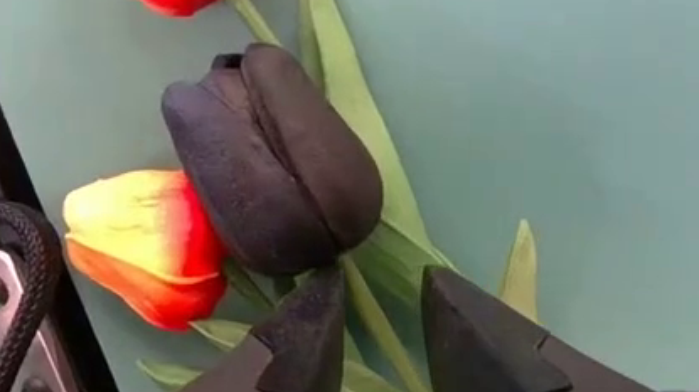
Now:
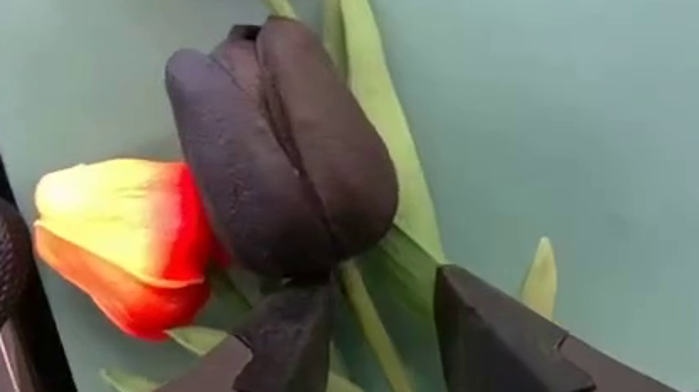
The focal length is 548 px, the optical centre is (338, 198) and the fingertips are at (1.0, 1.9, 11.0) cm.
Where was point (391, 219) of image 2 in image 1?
[378, 214]
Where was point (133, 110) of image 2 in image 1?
[138, 125]
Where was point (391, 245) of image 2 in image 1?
[379, 237]
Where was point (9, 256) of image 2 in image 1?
[42, 257]
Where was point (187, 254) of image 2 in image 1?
[201, 253]
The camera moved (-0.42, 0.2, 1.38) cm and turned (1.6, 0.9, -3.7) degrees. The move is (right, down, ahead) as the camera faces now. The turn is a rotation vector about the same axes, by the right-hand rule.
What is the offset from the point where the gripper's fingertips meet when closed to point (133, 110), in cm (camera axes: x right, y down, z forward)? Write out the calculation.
Same point in image 1: (138, 125)
Lens distortion: small, but the parallax is too slight for a reliable depth
Depth ~ 12.6 cm
Right of the camera = (x - centre x) * depth / focal length = (133 - 338) * 12.6 / 548 = -4.7 cm
Down from the camera = (y - centre y) * depth / focal length = (110 - 198) * 12.6 / 548 = -2.0 cm
Offset = (right, down, depth) - fingertips = (-4.7, -2.0, 12.6) - (1.0, 1.9, 11.0) = (-5.7, -3.9, 1.6) cm
Between the fingers? no
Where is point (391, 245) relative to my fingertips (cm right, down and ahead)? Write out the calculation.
Same point in image 1: (379, 237)
Lens distortion: small
Corrected for the turn = (379, 237) rotated by (-1.6, -0.9, 3.7) degrees = (367, 255)
Parallax in x = 367 - 391 = -24 px
Pixels from centre = 367 - 338 = 29 px
Depth = (focal length * move right - pixels from centre * move ahead) / parallax = (548 * (-0.42) - 29 * 1.38) / (-24) = (-230.16 - 40.02) / (-24) = -270.18 / (-24) = 11.3 cm
Right of the camera = (x - centre x) * depth / focal length = (391 - 338) * 11.3 / 548 = 1.1 cm
Down from the camera = (y - centre y) * depth / focal length = (245 - 198) * 11.3 / 548 = 1.0 cm
Offset = (right, down, depth) - fingertips = (1.1, 1.0, 11.3) - (1.0, 1.9, 11.0) = (0.1, -0.9, 0.3) cm
Between the fingers? maybe
